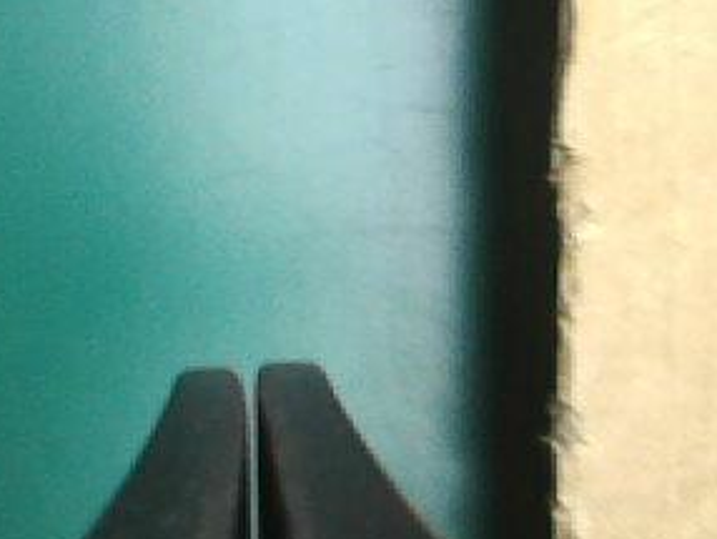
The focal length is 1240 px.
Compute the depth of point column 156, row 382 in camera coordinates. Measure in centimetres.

23

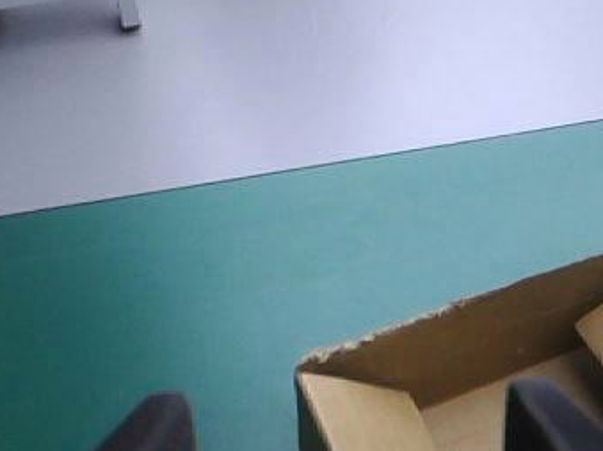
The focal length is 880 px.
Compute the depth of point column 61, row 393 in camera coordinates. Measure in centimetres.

62

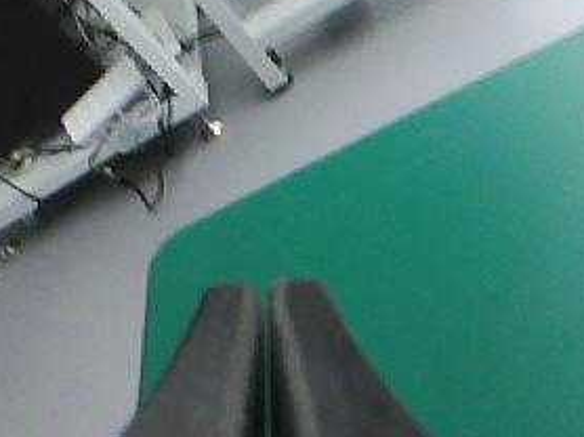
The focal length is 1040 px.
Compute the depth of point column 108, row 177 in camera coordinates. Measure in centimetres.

224

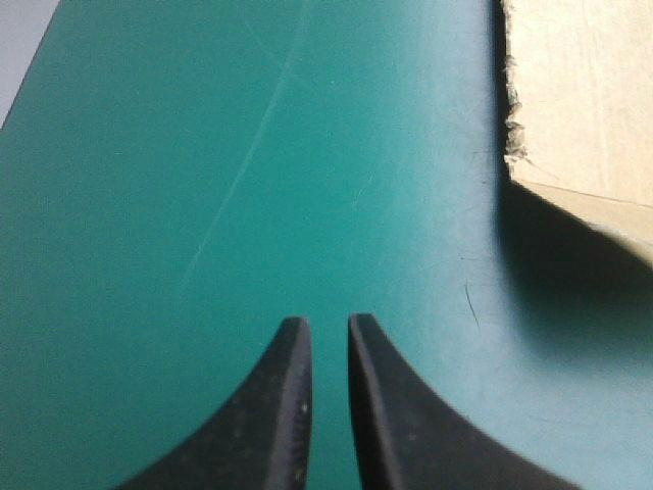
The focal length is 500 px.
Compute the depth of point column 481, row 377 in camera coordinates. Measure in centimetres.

21

